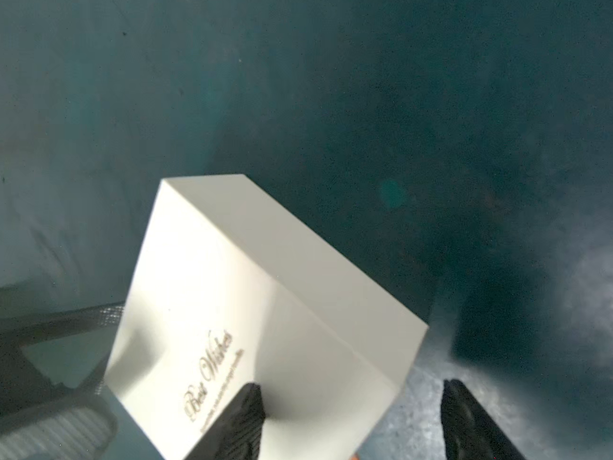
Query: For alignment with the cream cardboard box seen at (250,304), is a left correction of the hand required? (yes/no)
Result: Yes.
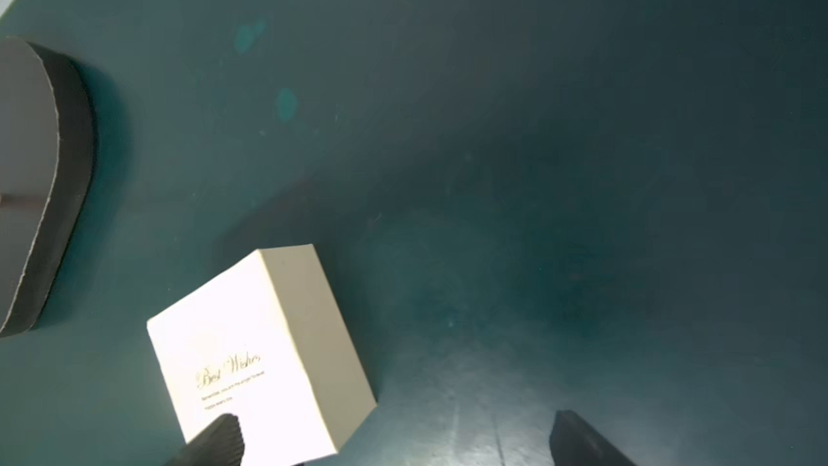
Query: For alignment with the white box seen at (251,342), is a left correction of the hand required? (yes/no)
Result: Yes.
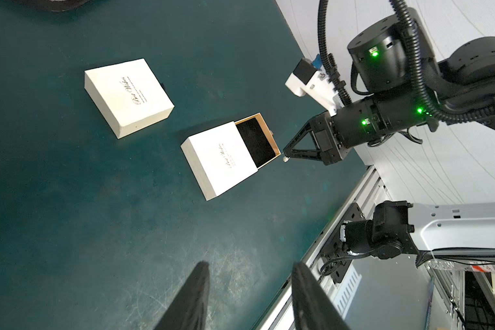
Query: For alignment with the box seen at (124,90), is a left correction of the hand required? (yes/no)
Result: Yes.
